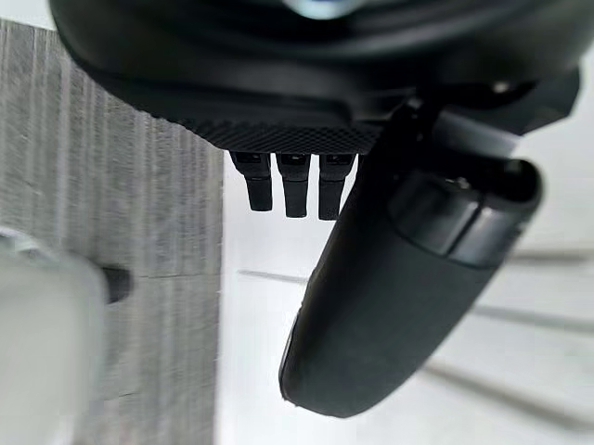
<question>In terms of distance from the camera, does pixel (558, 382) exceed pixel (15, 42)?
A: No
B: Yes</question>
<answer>A: No</answer>
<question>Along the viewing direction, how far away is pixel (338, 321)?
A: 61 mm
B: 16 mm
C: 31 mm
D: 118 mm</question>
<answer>A: 61 mm</answer>
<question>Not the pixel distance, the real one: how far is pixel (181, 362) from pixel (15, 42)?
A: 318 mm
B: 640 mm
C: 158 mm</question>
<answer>B: 640 mm</answer>
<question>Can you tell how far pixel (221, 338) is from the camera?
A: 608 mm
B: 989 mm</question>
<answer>A: 608 mm</answer>
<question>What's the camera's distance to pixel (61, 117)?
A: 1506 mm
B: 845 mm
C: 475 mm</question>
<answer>C: 475 mm</answer>
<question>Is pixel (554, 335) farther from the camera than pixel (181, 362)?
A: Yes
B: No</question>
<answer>B: No</answer>
